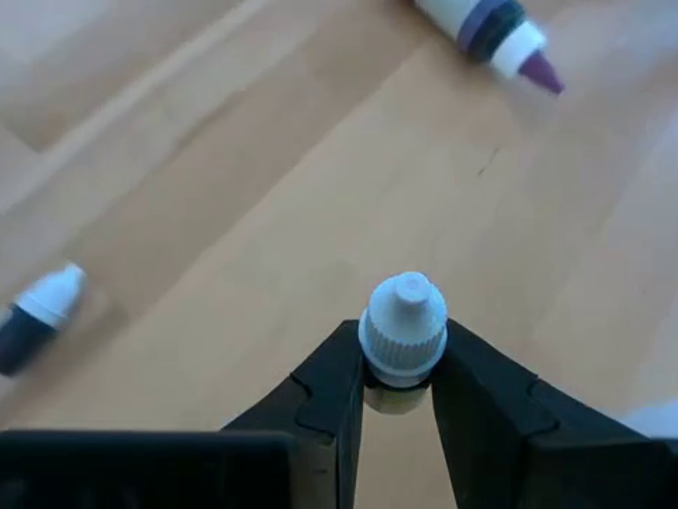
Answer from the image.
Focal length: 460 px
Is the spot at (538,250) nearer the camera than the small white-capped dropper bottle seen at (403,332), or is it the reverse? the small white-capped dropper bottle seen at (403,332)
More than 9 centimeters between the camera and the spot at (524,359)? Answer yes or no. yes
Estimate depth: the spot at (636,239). around 23.9 centimeters
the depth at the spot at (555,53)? around 27.7 centimeters
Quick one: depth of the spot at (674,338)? around 22.2 centimeters
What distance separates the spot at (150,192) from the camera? around 21.7 centimeters
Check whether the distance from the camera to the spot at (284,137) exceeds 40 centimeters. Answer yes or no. no
